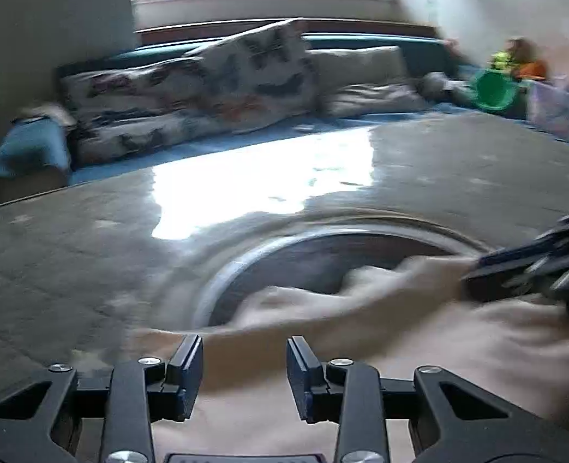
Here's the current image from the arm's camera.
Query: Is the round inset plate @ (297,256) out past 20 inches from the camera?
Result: no
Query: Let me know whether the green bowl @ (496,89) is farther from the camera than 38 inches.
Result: yes
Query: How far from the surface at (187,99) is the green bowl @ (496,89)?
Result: about 64.9 inches
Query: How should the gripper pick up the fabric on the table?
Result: Pinch a raised fold gently between the jaws and lift slowly so the cloth doesn't slip or snag.
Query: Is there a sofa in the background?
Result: Yes, behind the table.
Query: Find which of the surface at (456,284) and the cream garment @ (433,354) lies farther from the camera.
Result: the surface at (456,284)
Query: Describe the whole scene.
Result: A cream cloth lies crumpled on a glossy grey table, partly covering a dark round inset with a shiny rim. Black gripper jaws reach in from the bottom, and another black gripper-like part touches the cloth at the right. Behind the table is a blue sofa with patterned cushions, with a green container and some colourful items off to the right.
